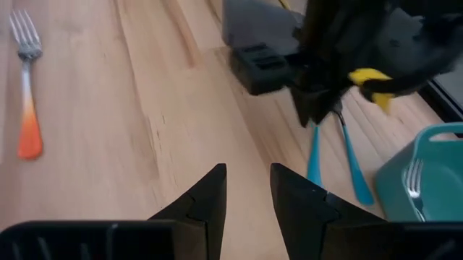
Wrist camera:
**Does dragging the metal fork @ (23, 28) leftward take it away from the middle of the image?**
yes

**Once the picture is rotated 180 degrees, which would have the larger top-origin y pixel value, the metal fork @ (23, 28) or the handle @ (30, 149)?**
the metal fork

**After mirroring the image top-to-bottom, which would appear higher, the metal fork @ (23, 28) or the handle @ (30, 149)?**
the handle

